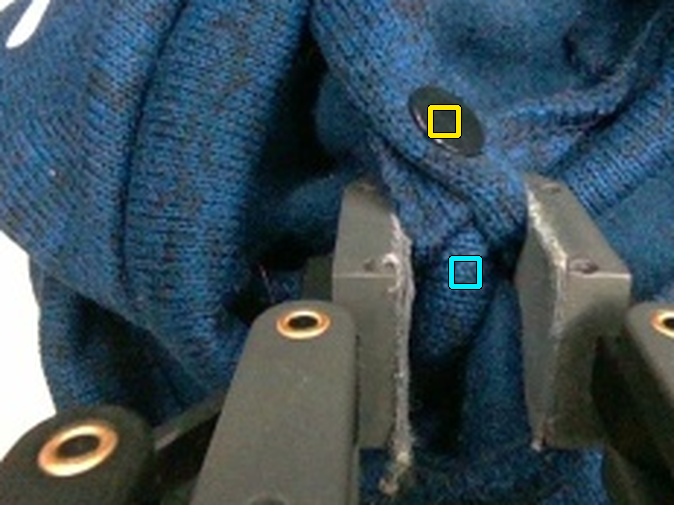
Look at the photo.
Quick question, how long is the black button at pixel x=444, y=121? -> ~1.4 cm
